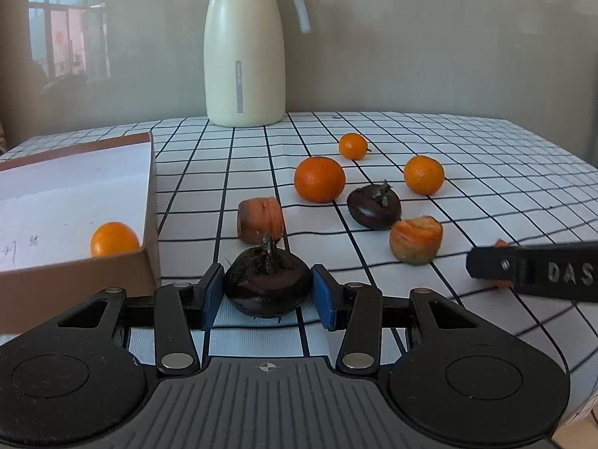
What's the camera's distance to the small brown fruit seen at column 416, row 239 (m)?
0.173

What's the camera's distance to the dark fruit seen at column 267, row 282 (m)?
0.134

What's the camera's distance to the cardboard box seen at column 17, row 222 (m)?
0.222

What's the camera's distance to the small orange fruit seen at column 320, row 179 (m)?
0.241

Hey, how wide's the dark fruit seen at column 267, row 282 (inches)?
1.4

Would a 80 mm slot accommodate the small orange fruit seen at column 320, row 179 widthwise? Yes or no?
Yes

